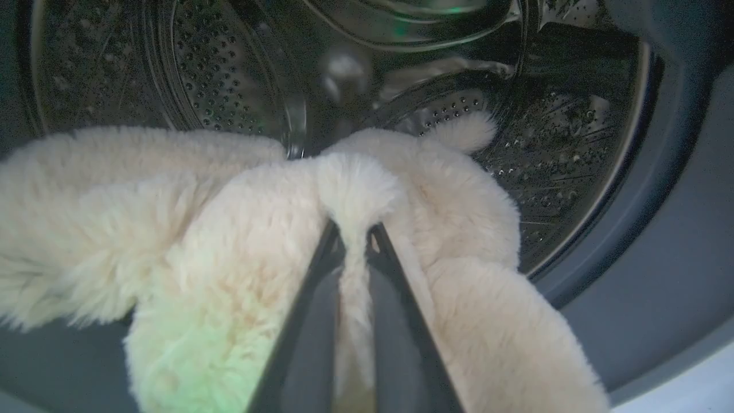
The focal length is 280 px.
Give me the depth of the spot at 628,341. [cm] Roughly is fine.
14 centimeters
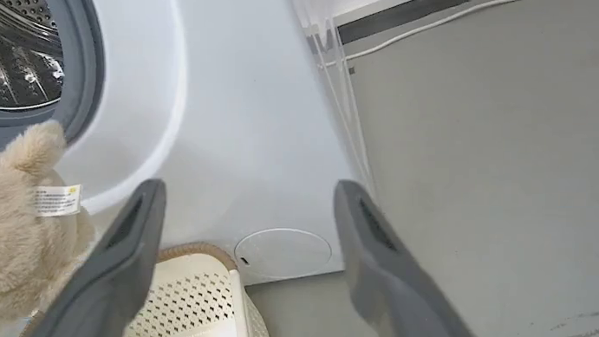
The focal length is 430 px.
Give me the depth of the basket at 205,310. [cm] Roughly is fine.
55 centimeters
